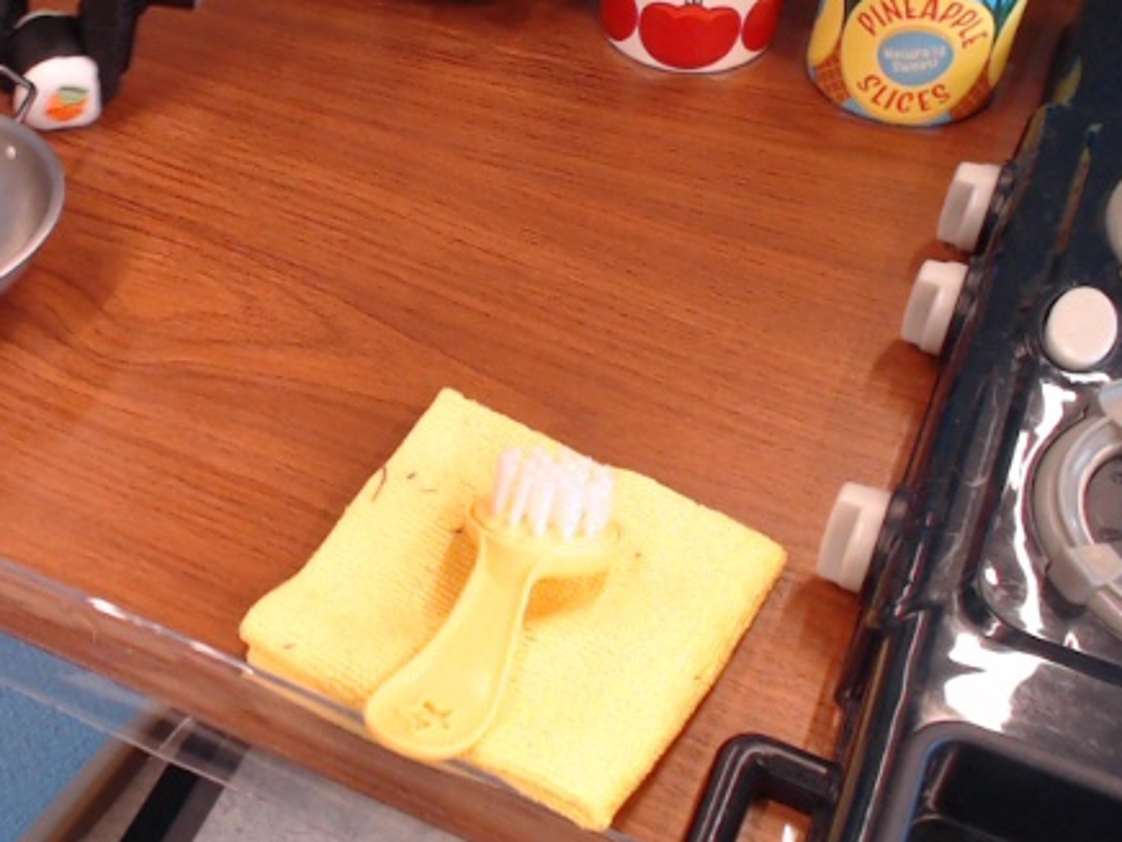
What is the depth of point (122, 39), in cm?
53.3
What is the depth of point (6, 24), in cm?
54.1
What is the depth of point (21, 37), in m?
0.56
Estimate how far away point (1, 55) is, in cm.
54.3
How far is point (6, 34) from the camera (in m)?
0.54
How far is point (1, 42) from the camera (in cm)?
53.9
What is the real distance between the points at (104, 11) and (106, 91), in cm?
3.3
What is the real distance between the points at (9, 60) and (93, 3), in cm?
4.5
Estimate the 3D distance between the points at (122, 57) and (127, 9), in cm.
2.0
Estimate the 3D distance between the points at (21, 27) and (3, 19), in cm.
2.4
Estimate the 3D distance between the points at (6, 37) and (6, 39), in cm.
0.1
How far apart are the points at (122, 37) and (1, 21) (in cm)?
4.2
